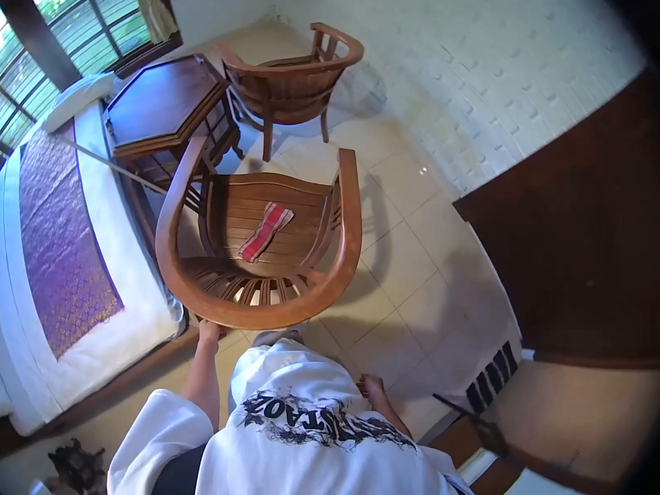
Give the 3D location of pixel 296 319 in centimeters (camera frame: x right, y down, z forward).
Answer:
(-7.6, 16.7, 57.2)

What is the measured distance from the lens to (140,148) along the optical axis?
72.9cm

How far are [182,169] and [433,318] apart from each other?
147.2 centimetres

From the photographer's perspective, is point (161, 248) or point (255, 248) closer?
point (161, 248)

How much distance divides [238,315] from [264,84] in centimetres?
87.3

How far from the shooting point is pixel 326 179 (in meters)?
1.511

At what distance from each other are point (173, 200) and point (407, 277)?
124.9cm

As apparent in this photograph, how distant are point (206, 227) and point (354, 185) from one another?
55.9 cm

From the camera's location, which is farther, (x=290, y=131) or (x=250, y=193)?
(x=290, y=131)

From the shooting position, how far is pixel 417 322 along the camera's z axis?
140.1 centimetres

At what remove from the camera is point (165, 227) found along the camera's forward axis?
0.587 m

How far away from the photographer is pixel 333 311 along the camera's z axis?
134.0 centimetres

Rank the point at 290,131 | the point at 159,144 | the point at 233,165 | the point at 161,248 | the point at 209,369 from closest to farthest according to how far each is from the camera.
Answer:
the point at 209,369 < the point at 161,248 < the point at 159,144 < the point at 233,165 < the point at 290,131

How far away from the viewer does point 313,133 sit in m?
1.554

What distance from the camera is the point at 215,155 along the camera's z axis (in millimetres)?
1036

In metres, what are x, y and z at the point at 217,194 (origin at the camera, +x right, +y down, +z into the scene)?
(-0.440, -0.214, 0.918)

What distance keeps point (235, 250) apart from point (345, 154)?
55.2cm

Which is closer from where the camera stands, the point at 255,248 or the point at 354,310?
the point at 255,248

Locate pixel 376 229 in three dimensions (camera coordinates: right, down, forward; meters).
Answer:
(0.271, -0.106, 1.459)

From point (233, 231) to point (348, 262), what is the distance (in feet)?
1.769

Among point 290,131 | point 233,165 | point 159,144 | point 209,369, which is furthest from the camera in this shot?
point 290,131

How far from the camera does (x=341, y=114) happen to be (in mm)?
1528

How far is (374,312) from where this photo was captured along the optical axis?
1.382 m
